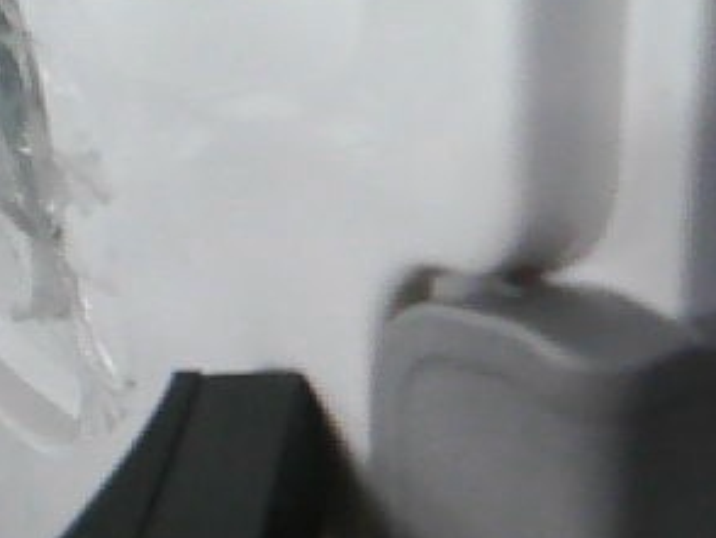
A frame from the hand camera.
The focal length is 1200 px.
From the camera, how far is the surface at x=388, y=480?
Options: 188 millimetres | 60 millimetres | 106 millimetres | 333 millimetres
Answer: 106 millimetres
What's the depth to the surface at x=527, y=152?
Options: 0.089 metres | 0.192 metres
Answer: 0.089 metres
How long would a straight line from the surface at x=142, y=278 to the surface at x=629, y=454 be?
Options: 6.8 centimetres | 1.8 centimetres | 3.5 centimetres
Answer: 6.8 centimetres
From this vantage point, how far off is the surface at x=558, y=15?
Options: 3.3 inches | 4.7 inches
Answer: 3.3 inches
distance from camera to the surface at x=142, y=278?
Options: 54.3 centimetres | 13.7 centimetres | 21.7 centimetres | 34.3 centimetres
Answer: 13.7 centimetres
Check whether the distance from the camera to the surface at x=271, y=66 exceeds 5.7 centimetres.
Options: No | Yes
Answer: Yes
